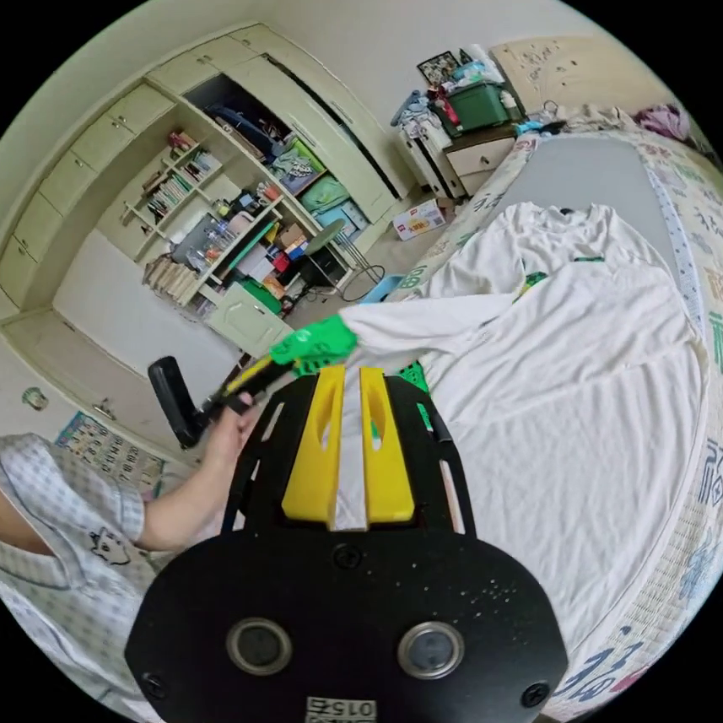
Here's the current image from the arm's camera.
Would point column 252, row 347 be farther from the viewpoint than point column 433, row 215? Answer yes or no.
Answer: yes
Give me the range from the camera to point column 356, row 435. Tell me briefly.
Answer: It's about 0.4 metres away.
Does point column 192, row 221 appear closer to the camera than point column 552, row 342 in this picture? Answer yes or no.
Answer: no
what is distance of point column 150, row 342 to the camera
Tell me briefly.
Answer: The camera is 2.0 metres from point column 150, row 342.
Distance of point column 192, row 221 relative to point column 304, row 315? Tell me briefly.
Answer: I'd say 1.6 metres.
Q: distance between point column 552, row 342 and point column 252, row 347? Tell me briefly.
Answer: Roughly 2.2 metres in a straight line.
